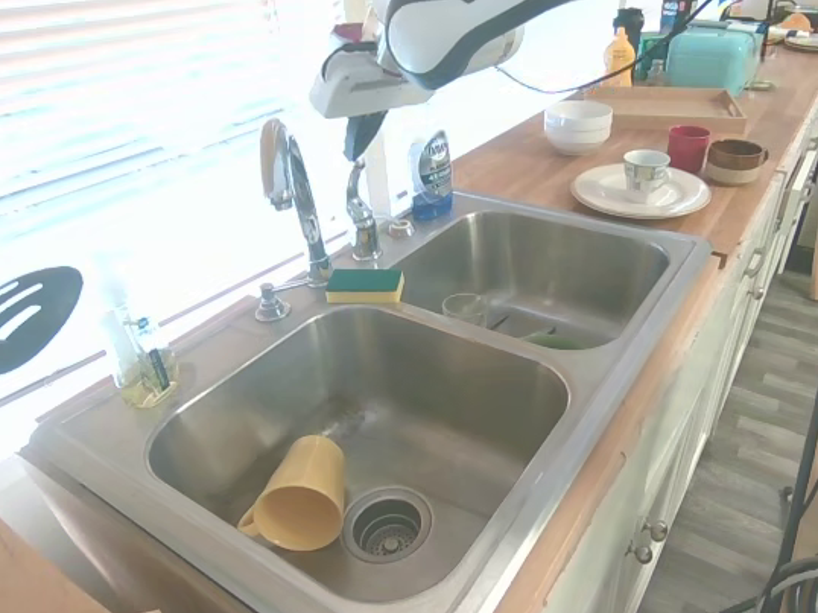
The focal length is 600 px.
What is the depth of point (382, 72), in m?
0.744
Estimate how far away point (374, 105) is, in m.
0.786
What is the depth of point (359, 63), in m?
0.708
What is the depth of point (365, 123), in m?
0.816
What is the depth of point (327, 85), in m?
0.710
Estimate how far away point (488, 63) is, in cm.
65.1
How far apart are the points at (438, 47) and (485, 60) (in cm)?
7.0
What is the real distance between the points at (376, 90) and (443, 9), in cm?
21.6
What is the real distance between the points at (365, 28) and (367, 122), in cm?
12.8
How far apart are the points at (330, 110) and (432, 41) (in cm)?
20.1
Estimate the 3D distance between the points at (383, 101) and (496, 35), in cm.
26.3
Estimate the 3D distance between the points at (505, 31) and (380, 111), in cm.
29.8
